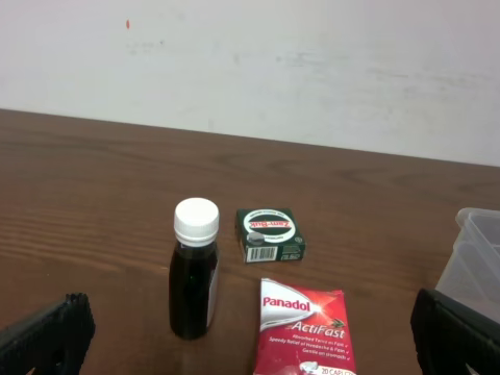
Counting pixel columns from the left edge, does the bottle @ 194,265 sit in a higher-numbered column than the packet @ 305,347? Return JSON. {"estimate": "no"}
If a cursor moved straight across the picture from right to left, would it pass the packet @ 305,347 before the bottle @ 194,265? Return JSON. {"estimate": "yes"}
